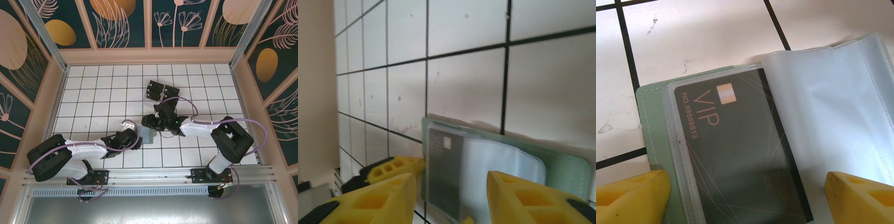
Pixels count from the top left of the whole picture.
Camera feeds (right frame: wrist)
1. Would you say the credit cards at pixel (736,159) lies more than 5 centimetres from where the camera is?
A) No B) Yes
B) Yes
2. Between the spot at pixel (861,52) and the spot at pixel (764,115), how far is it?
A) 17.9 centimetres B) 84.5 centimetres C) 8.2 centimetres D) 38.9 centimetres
C) 8.2 centimetres
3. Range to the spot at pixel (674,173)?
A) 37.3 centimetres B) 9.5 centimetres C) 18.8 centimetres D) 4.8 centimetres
B) 9.5 centimetres
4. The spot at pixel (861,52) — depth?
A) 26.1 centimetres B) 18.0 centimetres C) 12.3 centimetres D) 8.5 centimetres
C) 12.3 centimetres
